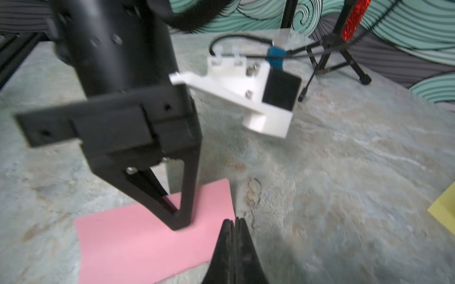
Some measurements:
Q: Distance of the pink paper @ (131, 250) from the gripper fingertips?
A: 8.9 cm.
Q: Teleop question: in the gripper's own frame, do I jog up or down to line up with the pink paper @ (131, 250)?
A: Down.
